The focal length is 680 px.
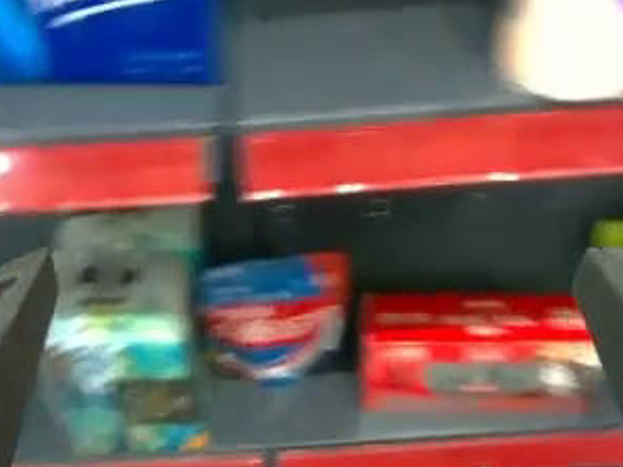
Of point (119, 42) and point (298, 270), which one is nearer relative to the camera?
point (119, 42)

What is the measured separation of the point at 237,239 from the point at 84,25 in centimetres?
46.2

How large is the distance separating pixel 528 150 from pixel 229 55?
0.680 feet

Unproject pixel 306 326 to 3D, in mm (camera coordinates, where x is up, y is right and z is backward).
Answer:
(-99, -8, -704)

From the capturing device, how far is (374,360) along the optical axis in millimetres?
666

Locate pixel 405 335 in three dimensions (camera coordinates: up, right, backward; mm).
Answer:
(-101, 89, -659)

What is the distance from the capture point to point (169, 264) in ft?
2.049

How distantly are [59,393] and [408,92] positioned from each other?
16.13 inches

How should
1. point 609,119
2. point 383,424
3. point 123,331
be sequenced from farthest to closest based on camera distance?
1. point 383,424
2. point 123,331
3. point 609,119

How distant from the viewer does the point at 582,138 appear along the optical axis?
1.400 ft

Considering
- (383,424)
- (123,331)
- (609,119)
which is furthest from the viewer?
(383,424)

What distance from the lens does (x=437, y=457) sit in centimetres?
70.9

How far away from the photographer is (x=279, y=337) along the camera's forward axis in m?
0.701

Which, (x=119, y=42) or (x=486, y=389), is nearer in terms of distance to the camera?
(x=119, y=42)

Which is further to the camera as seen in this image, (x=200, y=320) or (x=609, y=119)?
(x=200, y=320)

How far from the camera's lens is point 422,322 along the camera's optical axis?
0.668m

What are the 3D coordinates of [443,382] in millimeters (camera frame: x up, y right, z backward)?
(-153, 132, -686)

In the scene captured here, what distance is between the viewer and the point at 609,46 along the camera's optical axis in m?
0.402

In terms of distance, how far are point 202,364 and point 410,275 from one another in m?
0.320

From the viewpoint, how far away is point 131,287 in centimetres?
60.4

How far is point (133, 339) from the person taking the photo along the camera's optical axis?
1.840 feet

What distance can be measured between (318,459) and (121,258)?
0.955 feet

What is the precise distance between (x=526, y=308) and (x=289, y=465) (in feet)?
0.953
